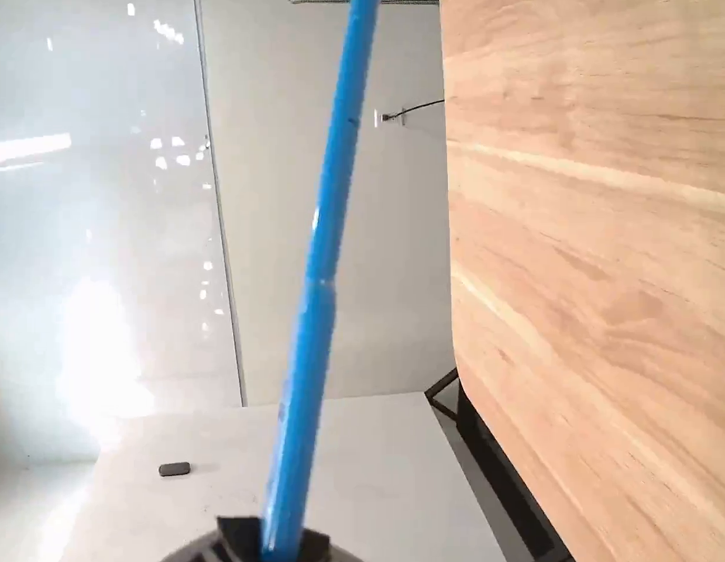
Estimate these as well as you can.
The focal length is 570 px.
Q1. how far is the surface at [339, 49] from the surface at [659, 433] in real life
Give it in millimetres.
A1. 2298 mm

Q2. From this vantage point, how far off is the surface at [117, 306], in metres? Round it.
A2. 2.51 m

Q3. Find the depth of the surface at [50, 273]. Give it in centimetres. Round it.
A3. 241 cm

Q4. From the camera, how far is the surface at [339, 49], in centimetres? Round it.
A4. 239 cm

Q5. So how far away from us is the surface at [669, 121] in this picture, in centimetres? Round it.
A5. 34 cm

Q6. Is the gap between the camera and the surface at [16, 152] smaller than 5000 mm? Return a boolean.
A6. True

